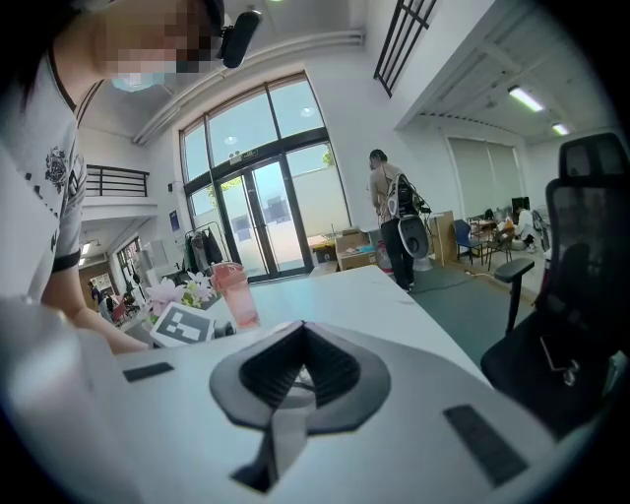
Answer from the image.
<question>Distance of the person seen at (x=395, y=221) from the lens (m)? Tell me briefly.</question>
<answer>The person seen at (x=395, y=221) sits 1.41 metres from the camera.</answer>
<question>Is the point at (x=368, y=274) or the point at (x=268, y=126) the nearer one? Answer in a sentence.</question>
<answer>Out of the point at (x=368, y=274) and the point at (x=268, y=126), closest to the camera is the point at (x=368, y=274).</answer>
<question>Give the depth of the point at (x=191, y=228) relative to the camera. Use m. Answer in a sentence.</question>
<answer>The distance between the camera and the point at (x=191, y=228) comes out to 2.91 metres.</answer>
